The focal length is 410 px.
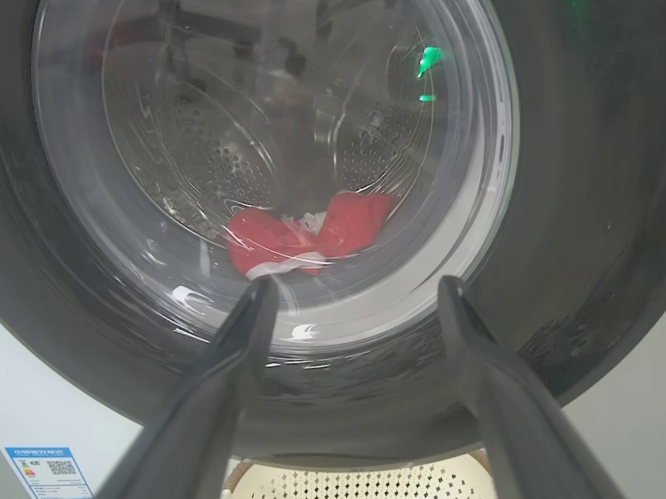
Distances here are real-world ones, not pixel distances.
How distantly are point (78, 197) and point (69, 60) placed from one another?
3.92 inches

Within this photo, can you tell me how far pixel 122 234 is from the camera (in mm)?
338

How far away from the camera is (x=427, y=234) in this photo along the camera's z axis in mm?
349

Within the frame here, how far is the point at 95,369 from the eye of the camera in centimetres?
33.2

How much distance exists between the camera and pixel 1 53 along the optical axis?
247mm

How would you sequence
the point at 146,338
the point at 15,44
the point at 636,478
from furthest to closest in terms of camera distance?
the point at 636,478
the point at 146,338
the point at 15,44

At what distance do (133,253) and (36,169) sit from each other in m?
0.093

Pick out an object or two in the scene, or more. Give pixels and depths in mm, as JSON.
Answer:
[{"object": "clothes", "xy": [291, 236], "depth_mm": 398}]

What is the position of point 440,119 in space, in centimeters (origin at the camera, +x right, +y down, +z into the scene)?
(8.6, -10.2, 30.9)

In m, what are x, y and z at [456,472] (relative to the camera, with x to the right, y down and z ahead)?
(0.138, 0.248, 0.452)

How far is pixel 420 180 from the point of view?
1.125 feet

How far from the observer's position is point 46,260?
30.5 centimetres

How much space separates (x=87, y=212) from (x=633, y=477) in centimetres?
74.8

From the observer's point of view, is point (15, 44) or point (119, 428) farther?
point (119, 428)

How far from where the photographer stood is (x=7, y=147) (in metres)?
0.273

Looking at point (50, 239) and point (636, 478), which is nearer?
point (50, 239)

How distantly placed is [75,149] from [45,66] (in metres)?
0.059

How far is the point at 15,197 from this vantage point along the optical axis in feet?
0.931
